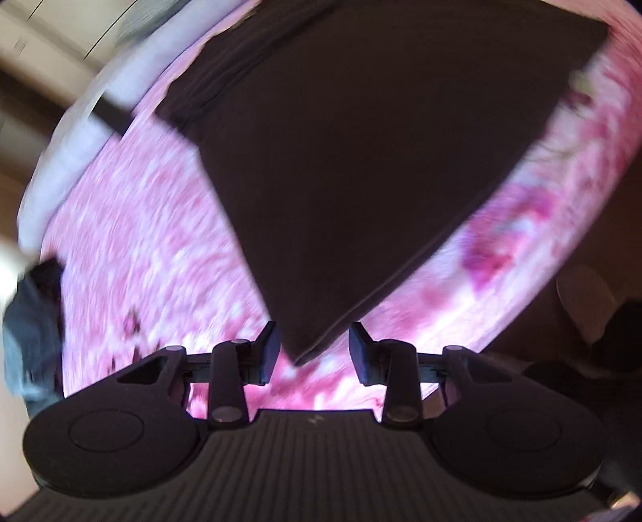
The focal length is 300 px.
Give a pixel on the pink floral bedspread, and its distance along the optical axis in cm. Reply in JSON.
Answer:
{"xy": [160, 249], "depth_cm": 35.3}

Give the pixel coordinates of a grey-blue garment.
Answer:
[28, 321]

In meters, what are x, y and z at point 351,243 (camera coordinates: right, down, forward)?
(0.027, -0.010, 0.226)

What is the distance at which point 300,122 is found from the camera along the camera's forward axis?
0.979 ft

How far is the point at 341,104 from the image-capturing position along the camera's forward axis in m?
0.279

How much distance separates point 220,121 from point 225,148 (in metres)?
0.070

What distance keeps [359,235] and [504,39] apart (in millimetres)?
269

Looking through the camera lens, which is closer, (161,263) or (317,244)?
(317,244)

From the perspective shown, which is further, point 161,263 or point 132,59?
point 132,59

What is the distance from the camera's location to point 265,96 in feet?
1.155

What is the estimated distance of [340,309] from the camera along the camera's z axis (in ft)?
0.703

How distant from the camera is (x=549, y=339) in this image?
56.6 cm

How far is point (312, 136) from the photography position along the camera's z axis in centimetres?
28.2

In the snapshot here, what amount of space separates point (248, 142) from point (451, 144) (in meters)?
0.226

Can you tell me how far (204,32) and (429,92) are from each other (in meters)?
0.716

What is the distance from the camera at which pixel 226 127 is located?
36.7cm

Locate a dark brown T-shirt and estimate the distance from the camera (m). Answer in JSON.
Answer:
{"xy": [361, 160], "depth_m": 0.245}

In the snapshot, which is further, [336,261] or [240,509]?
[336,261]

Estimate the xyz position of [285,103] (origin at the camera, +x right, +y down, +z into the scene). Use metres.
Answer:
(-0.036, -0.182, 0.323)

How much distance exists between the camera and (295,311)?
230 millimetres
